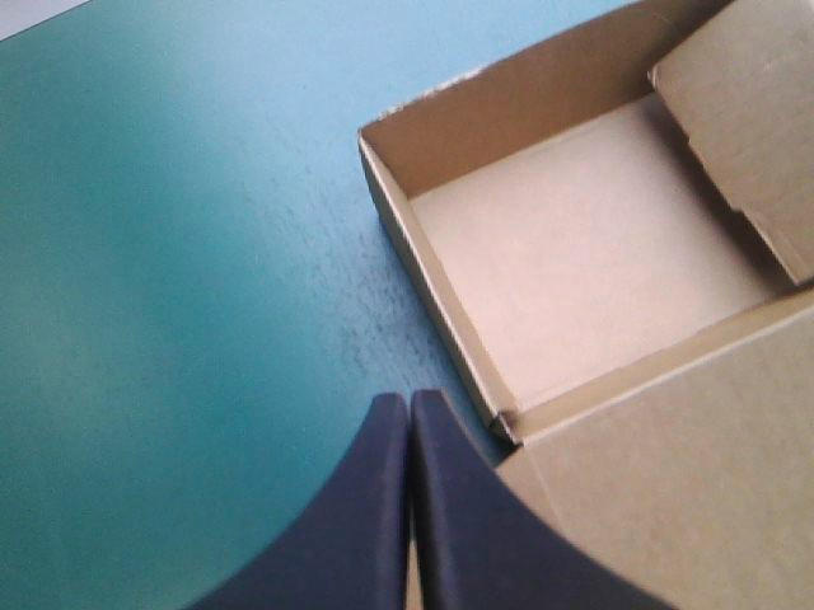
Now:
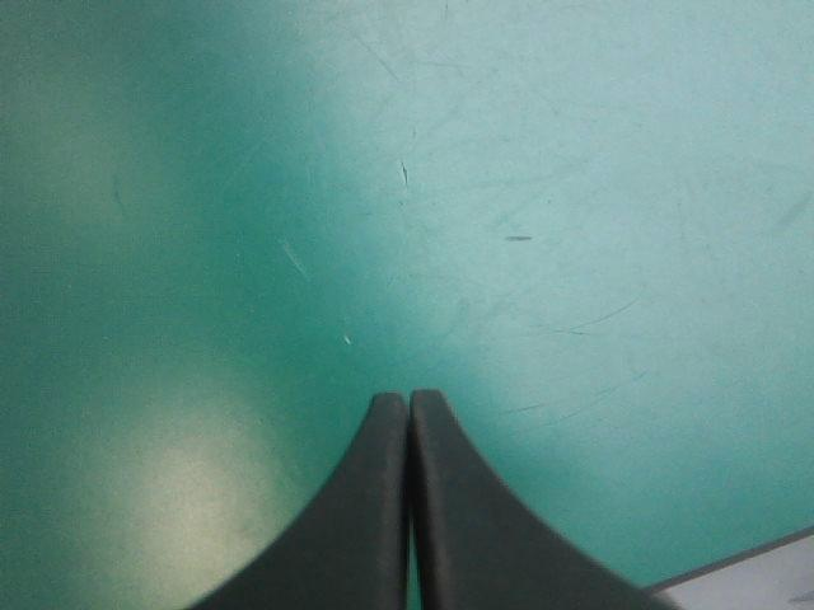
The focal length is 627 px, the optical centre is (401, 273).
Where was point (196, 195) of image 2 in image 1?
out of view
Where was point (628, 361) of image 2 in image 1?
out of view
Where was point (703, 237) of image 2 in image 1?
out of view
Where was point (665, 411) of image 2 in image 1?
out of view
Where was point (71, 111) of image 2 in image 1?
out of view
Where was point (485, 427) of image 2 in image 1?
out of view
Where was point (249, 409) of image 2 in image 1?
out of view
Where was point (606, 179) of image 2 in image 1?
out of view
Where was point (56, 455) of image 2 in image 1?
out of view
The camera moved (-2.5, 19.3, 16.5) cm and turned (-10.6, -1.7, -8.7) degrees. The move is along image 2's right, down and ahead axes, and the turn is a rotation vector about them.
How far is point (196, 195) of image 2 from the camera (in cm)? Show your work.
Same point in image 1: out of view, so can't triangulate
Depth ≈ 24.7 cm
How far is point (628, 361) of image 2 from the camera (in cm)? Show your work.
Same point in image 1: out of view, so can't triangulate
Depth ≈ 22.7 cm
